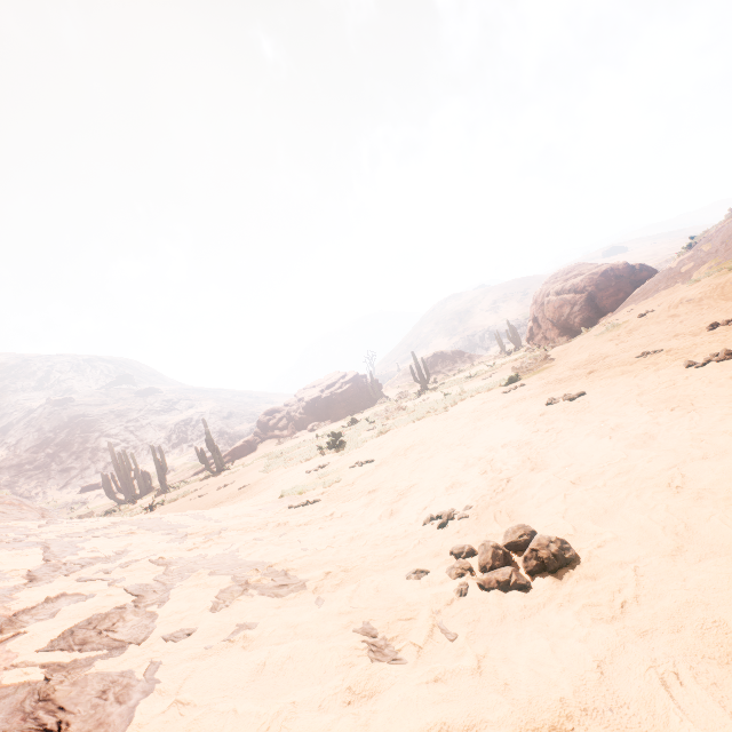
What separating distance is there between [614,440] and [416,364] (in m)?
21.1

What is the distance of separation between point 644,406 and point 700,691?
432cm

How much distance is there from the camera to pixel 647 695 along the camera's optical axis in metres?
1.03

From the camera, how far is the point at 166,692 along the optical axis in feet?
3.99

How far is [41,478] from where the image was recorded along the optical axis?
5425 cm

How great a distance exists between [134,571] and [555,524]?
298 centimetres

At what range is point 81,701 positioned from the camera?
1.13m

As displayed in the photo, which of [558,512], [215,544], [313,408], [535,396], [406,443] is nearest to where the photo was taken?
[558,512]

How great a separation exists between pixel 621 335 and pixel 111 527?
40.5 feet

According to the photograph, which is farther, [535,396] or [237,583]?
[535,396]

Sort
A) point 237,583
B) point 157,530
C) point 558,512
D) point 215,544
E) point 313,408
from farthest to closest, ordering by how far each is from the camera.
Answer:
1. point 313,408
2. point 157,530
3. point 215,544
4. point 558,512
5. point 237,583

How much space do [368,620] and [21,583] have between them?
2111mm

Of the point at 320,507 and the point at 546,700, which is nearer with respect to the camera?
the point at 546,700

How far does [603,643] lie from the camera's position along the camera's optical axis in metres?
1.30

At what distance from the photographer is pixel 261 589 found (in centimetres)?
209

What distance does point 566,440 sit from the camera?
14.3 ft

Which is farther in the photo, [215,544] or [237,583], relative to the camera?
[215,544]

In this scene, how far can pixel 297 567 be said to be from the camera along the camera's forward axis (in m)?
2.55

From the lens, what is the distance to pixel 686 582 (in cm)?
163

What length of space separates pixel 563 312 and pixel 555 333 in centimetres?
166

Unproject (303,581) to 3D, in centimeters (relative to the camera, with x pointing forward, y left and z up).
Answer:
(219, 37, -129)

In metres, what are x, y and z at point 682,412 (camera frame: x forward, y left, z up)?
(3.82, -3.30, -0.48)

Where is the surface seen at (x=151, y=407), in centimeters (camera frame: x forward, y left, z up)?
(7125, 4175, -813)
